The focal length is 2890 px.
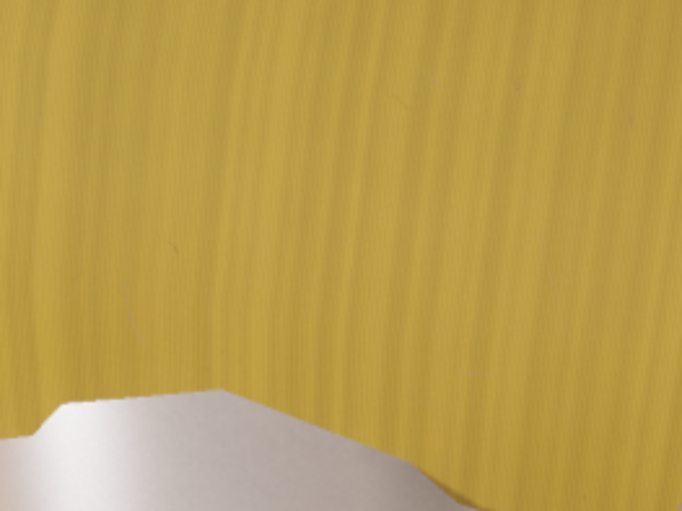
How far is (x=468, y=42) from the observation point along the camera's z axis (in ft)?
0.890

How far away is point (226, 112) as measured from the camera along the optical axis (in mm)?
274

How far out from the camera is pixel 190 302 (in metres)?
0.281

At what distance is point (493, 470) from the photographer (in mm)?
290

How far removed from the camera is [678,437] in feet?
0.923
